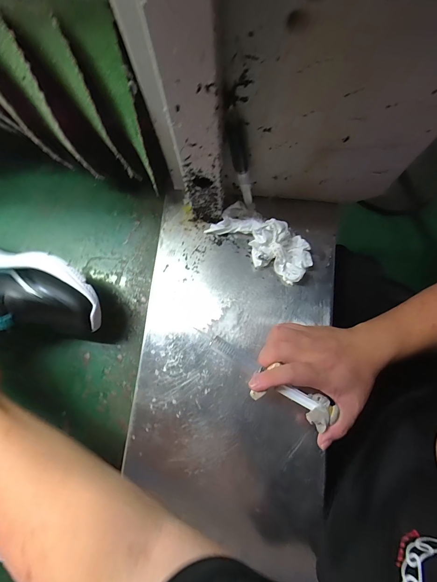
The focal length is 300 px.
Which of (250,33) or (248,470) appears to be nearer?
(250,33)

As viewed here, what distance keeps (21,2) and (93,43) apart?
1.87 inches

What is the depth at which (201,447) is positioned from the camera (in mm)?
351

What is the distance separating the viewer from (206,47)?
170mm

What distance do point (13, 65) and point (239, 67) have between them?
0.190 meters

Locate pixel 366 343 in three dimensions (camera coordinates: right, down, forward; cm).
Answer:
(16.3, 5.8, 32.7)

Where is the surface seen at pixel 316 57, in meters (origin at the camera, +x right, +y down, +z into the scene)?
(0.070, -0.167, 0.213)

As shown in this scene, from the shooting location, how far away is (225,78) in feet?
0.763

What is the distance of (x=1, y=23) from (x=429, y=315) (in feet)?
1.550

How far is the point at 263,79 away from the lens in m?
0.231

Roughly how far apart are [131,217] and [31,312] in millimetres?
187

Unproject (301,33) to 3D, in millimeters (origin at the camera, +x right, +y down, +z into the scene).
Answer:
(55, -170, 197)

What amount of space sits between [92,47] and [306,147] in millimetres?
204

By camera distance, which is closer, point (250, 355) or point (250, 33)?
point (250, 33)

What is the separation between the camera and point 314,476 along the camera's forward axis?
0.338m

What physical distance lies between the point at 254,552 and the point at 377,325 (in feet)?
0.912

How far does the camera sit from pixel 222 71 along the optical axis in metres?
0.227

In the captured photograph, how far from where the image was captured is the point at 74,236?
43.7 centimetres

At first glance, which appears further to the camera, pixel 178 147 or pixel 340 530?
pixel 340 530

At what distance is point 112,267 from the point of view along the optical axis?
42.6cm

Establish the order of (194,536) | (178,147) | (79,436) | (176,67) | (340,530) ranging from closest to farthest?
(176,67) → (194,536) → (178,147) → (340,530) → (79,436)

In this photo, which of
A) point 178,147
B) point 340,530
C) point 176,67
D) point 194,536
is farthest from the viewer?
point 340,530

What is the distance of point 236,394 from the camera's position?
0.360 meters
